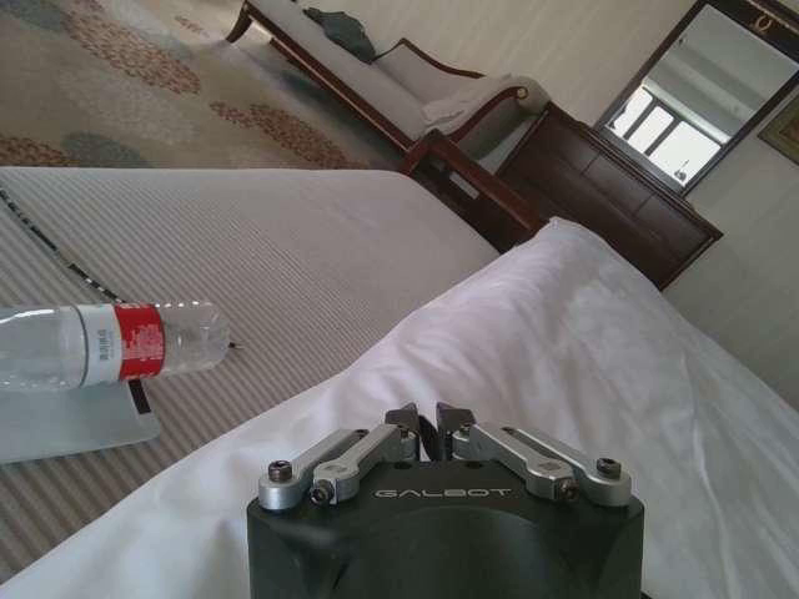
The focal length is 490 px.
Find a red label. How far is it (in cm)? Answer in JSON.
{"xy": [140, 321], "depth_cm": 38.7}
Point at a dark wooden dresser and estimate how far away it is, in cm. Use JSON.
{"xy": [564, 169], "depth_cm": 278.0}
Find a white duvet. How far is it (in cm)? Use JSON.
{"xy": [558, 342], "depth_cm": 60.0}
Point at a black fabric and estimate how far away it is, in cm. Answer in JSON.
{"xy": [345, 30], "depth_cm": 308.6}
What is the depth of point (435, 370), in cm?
40.2
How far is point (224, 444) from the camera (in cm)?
30.8
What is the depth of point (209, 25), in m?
3.16
